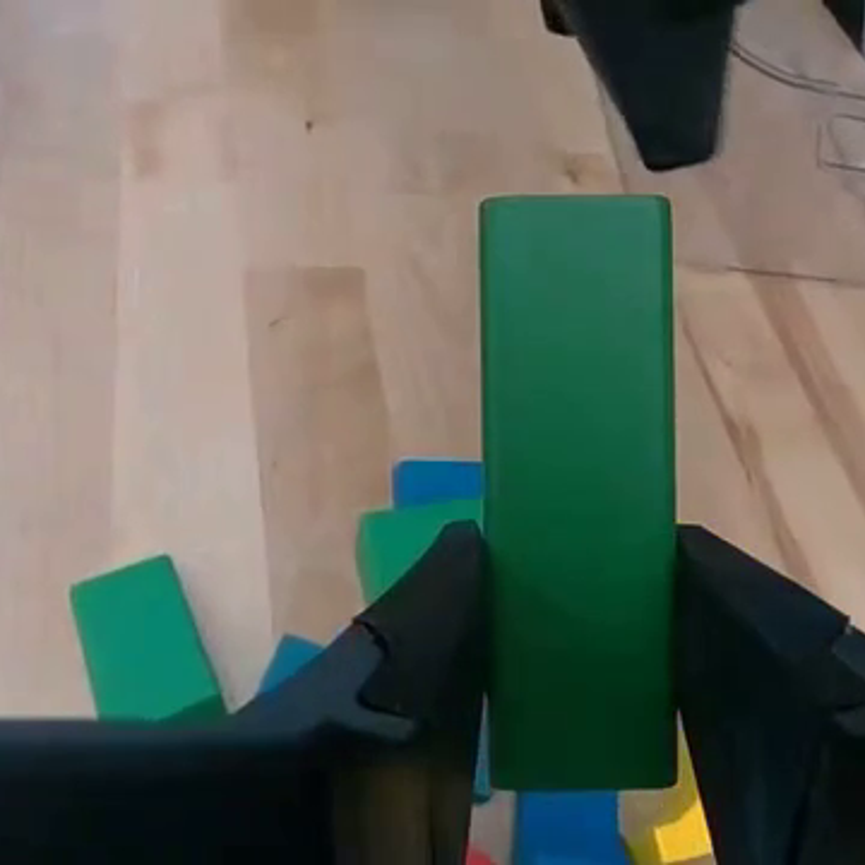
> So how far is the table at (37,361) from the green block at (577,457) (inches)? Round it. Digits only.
10
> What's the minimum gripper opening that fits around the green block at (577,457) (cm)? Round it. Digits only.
2
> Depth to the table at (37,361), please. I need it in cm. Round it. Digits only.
27
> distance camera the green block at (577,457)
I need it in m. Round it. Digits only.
0.09
